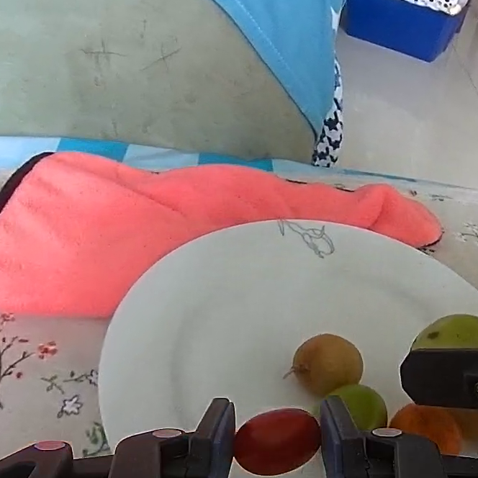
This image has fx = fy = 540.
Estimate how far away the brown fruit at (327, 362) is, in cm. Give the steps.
True size ≈ 2.9 cm
Edges: (296, 376), (358, 350)
Apparent size = √((358 - 296)² + (376 - 350)²) = 67 px
Distance = focal length · true size / apparent size = 540 · 2.9 / 67 = 23.4 cm
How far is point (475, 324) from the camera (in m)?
0.185
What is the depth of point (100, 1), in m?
0.326
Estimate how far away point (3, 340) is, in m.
0.235
